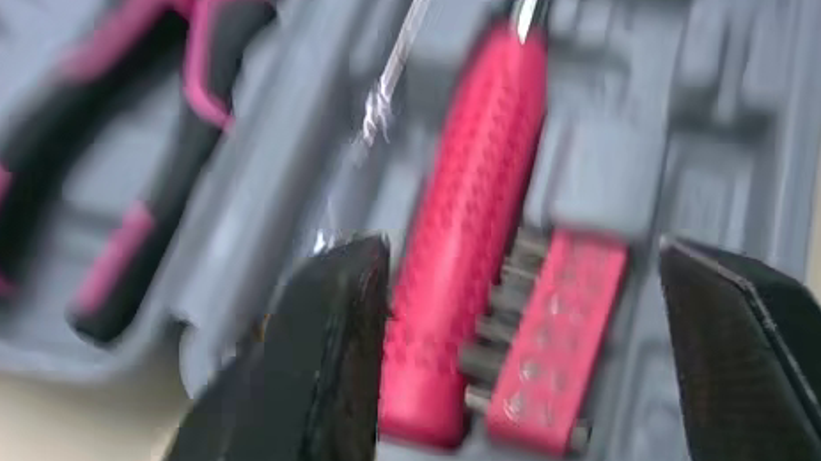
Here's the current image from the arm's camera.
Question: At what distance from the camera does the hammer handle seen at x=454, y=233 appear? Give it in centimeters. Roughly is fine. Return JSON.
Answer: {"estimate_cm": 16}

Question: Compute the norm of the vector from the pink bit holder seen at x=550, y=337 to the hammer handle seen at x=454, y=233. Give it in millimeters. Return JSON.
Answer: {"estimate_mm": 34}

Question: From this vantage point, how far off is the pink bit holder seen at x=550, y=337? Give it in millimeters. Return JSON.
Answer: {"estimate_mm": 147}

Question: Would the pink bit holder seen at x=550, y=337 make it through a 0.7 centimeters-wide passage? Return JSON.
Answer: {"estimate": false}

